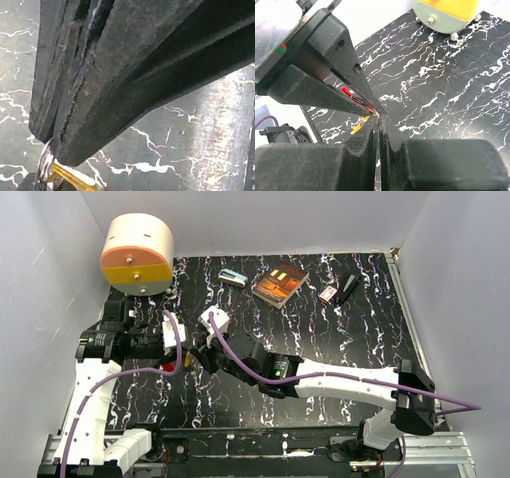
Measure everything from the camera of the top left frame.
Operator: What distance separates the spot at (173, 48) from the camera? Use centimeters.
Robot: 8.8 cm
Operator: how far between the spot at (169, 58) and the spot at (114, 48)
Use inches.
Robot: 0.7 in
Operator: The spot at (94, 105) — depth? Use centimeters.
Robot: 8.6 cm
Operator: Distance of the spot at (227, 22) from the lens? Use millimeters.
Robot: 87 mm
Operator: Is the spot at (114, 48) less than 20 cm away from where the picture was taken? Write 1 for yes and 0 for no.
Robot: 1
